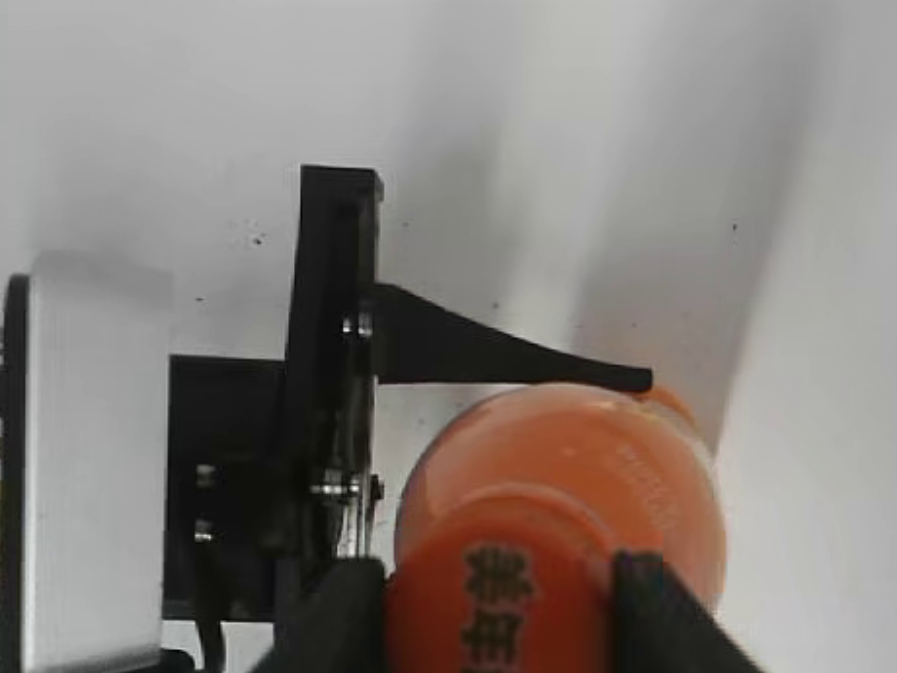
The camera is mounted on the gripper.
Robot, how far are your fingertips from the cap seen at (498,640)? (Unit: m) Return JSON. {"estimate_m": 0.006}
